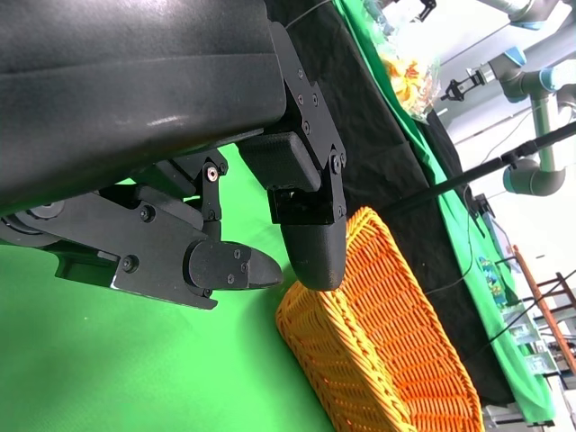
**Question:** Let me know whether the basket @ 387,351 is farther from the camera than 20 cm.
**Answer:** Yep

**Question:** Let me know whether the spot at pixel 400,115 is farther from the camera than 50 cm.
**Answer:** Yep

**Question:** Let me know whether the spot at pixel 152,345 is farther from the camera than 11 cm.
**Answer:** Yep

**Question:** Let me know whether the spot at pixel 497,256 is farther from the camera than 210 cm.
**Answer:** Nope

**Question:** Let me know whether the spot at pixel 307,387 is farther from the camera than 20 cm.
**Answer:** Yep

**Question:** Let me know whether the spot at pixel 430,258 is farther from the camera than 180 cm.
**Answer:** Nope

